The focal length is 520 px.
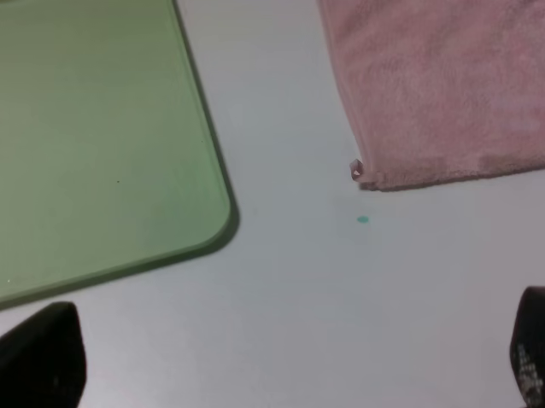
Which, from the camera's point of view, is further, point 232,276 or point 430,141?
point 430,141

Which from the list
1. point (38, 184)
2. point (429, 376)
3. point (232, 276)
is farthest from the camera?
point (38, 184)

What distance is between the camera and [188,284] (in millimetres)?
396

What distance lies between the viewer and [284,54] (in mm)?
526

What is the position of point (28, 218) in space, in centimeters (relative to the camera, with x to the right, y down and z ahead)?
(-20.1, 1.2, 43.2)

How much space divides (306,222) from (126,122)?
197 millimetres

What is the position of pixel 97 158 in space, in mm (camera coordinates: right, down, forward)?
(-155, -41, 463)

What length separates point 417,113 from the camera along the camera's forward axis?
1.544 feet

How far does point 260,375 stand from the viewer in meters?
0.358

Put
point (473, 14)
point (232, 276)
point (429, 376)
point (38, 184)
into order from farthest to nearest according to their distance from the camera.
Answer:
1. point (473, 14)
2. point (38, 184)
3. point (232, 276)
4. point (429, 376)

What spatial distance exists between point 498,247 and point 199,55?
334 millimetres

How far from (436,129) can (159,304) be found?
278mm

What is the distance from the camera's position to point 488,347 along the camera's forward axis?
360mm

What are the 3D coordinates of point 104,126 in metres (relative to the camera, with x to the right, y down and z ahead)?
(-0.155, -0.071, 0.482)

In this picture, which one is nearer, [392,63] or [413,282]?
[413,282]

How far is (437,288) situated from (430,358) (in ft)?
0.173

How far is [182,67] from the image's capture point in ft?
1.701

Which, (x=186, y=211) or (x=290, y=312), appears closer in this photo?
(x=290, y=312)

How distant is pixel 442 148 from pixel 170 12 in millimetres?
322

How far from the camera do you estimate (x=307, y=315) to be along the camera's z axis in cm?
37.9

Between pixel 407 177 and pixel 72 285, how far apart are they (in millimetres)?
282

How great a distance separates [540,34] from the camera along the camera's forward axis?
1.639 ft

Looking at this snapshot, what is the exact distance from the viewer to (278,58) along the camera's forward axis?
1.717ft
